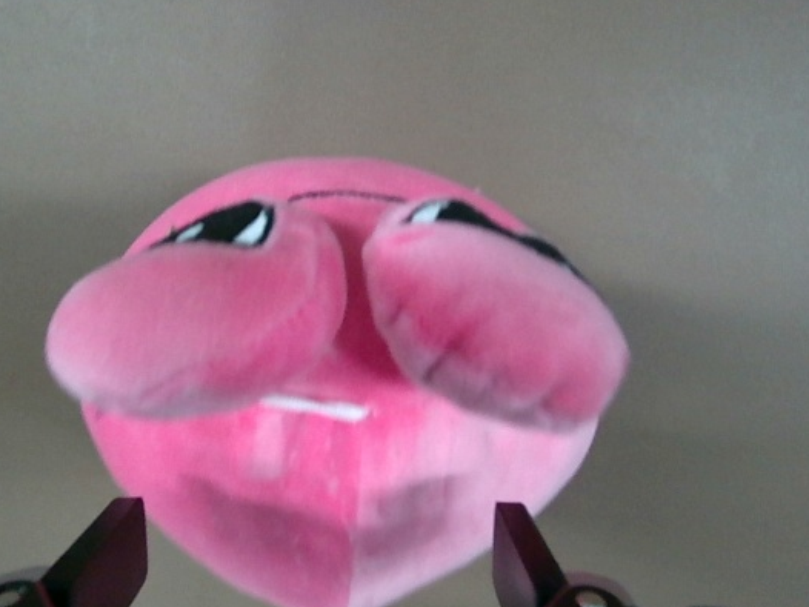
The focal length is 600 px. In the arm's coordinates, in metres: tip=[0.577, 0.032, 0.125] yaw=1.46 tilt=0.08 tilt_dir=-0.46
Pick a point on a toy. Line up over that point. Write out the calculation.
Toy: at (339, 391)
Spot straight below the gripper: (326, 517)
Gap right in the image ≈ 0.005 m
Gap up in the image ≈ 0.041 m
Image right, in the arm's axes = (cos(yaw), sin(yaw)) = (cos(1.46), sin(1.46)) = (0.111, 0.994)
Image up, in the arm's axes = (-sin(yaw), cos(yaw)) = (-0.994, 0.111)
Move = gap right * image right + gap up * image up = 0.005 * (0.111, 0.994) + 0.041 * (-0.994, 0.111) = (-0.040, 0.010) m
Target = tip + move = (0.577, 0.032) + (-0.040, 0.010) = (0.537, 0.042) m
Length of the move = sqrt((-0.040)^2 + 0.010^2) = 0.041 m
Lined up before moving (within 0.02 m)? 0.041 >= 0.02, so no
